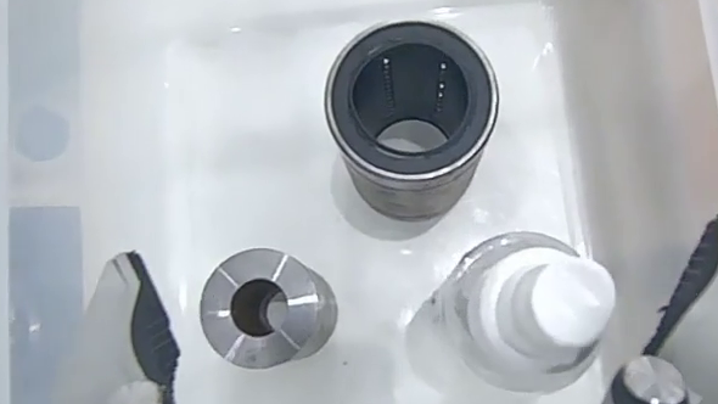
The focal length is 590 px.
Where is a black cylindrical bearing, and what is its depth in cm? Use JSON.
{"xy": [413, 96], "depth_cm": 21.5}
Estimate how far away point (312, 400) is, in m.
0.226
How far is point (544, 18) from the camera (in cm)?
24.7
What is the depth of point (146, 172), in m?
0.238
